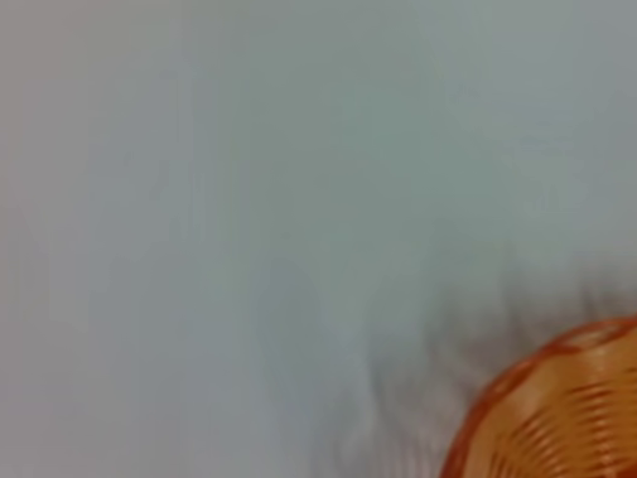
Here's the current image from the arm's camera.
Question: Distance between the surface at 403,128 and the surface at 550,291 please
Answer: 0.078 m.

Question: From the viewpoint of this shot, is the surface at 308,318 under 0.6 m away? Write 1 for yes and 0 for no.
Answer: 1

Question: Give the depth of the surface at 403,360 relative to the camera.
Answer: 0.264 m.

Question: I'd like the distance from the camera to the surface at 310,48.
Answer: 0.275 m.

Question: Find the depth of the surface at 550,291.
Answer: 0.274 m.

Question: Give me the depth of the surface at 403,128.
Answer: 0.275 m.

